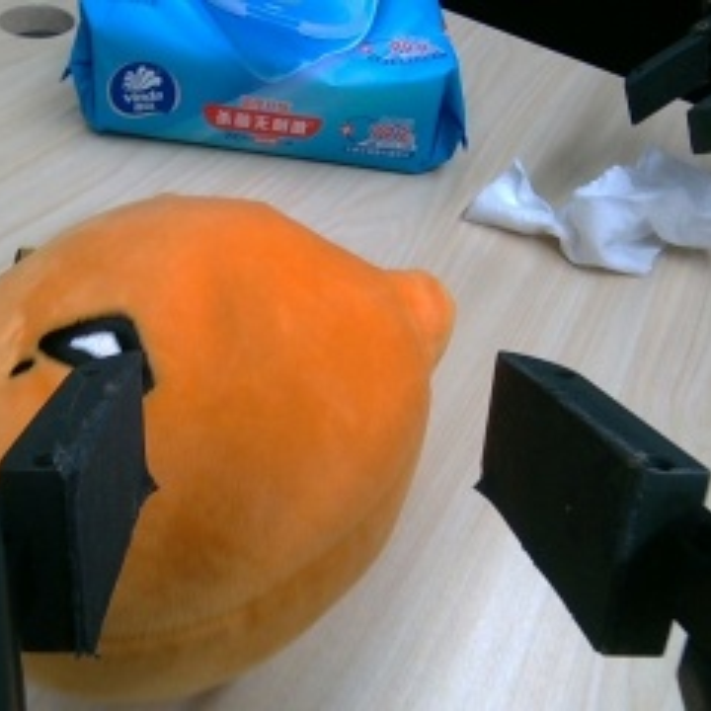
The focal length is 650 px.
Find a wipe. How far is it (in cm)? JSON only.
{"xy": [656, 202], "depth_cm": 31.2}
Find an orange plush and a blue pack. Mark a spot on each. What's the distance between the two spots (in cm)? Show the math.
Orange plush: at (294, 336), depth ≈ 14.0 cm
Blue pack: at (315, 81), depth ≈ 31.4 cm
Gap in the image plane ≈ 13.2 cm
Depth gap = 31.4 - 14.0 = 17.4 cm
Straight-line distance = √(gap in the image plane² + depth gap²) = √(13.2² + 17.4²) = 21.8 cm
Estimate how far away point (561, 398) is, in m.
0.09
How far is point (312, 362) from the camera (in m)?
0.14
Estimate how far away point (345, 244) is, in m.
0.32
